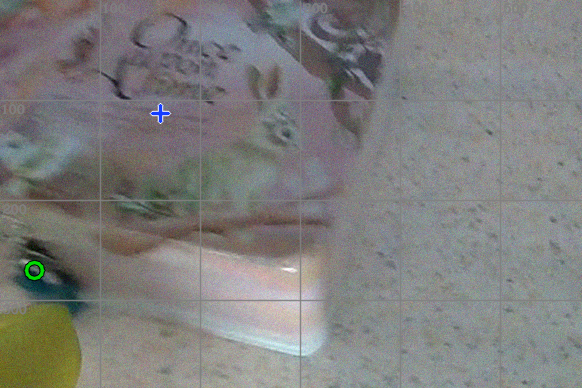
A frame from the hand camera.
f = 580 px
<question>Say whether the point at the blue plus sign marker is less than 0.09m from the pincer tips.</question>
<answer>No</answer>
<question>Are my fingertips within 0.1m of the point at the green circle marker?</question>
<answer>No</answer>
